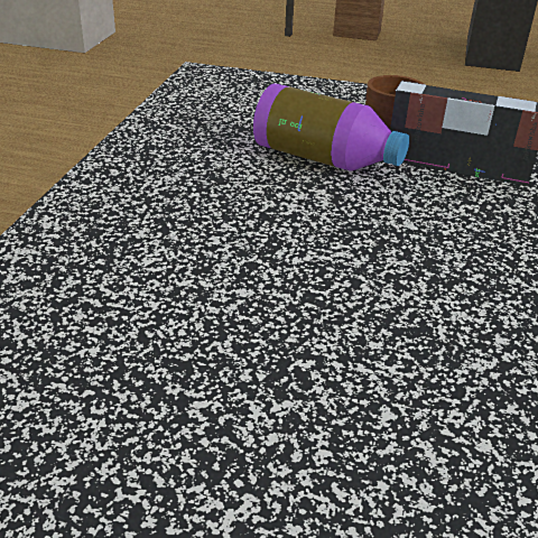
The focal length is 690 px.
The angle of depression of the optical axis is 36 degrees.
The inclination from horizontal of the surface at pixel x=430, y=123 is 90 degrees.
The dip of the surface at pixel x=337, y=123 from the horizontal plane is 48 degrees.
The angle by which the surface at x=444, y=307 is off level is 0 degrees.
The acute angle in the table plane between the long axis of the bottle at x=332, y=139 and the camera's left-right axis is 30 degrees.
